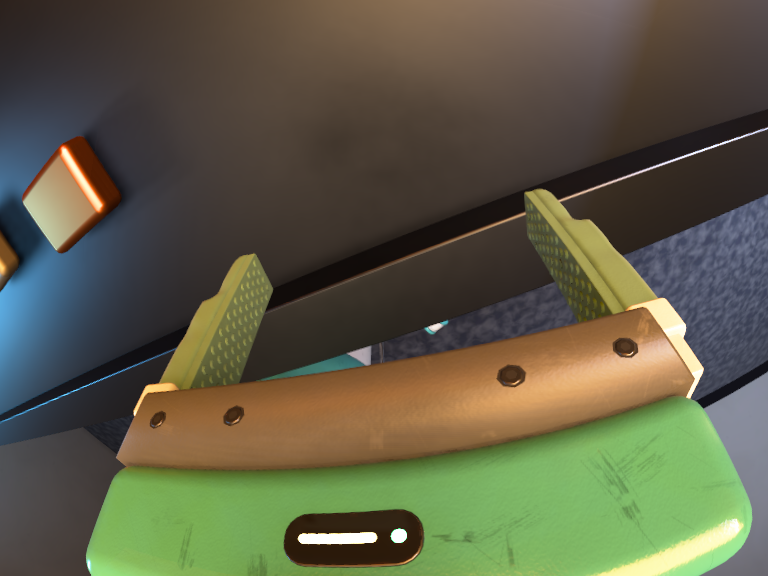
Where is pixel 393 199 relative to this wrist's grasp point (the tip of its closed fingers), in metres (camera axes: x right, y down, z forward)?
(0.004, -0.038, 0.089)

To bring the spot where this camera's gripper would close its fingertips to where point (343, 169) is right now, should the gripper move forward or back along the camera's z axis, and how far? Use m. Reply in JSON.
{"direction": "forward", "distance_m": 0.077}

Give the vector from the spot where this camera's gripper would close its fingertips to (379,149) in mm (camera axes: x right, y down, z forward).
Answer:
(-5, -66, 70)

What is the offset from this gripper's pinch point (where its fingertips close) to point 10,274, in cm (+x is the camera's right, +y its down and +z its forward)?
(-36.7, 0.5, 9.6)

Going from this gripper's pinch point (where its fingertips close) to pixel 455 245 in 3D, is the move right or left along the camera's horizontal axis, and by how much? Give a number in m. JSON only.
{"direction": "right", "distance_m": 0.041}

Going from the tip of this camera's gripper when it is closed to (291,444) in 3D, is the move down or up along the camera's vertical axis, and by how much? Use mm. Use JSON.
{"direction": "down", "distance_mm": 44}

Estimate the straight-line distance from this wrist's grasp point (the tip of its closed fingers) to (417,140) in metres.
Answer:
0.098

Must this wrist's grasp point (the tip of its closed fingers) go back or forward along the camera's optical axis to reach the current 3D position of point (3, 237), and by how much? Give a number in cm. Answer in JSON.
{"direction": "forward", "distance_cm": 8.9}

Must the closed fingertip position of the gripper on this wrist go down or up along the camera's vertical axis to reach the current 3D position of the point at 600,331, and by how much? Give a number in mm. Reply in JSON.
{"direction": "down", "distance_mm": 26}

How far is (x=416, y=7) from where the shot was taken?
171 millimetres

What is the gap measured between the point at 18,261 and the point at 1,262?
0.071ft

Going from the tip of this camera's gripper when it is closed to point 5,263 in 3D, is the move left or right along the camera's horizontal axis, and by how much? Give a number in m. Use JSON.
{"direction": "left", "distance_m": 0.365}

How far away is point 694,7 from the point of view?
5.72 inches

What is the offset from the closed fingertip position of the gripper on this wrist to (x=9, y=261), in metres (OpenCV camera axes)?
(-0.364, -0.007, 0.092)

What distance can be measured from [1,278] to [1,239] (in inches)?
1.50

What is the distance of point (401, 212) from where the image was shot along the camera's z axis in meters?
0.246

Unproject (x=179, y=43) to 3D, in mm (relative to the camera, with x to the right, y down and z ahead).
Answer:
(-124, -148, 176)

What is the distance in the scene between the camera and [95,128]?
0.660 feet

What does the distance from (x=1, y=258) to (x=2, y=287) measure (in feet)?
0.158

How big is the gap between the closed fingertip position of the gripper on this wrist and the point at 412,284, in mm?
94
